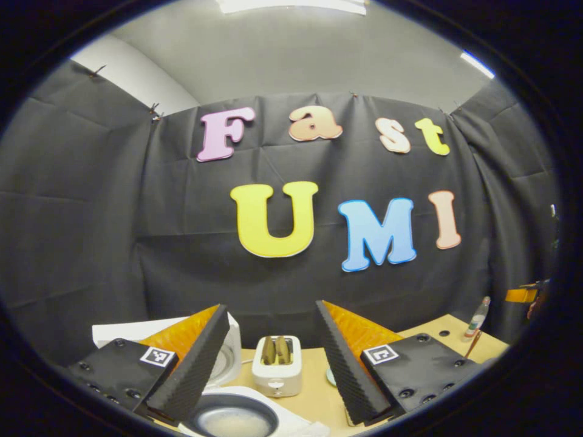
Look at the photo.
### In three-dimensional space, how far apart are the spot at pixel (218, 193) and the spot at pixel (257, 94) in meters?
2.168 metres

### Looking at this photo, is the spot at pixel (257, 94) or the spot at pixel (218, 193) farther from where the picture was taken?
the spot at pixel (257, 94)

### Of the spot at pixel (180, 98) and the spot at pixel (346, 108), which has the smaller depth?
the spot at pixel (346, 108)

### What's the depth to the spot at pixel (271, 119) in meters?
0.871 metres

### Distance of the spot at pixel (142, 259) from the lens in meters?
0.725 metres

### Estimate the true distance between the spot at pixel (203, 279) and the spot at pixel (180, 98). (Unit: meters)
2.380 metres

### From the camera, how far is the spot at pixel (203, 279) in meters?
0.742 metres

